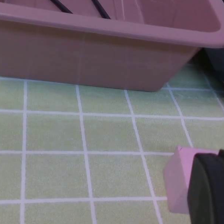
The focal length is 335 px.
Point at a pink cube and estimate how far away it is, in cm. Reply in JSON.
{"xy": [177, 179], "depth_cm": 23.6}
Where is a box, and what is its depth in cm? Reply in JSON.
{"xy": [85, 53], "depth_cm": 26.3}
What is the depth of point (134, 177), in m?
0.25
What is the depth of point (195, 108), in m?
0.32
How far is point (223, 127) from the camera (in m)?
0.31
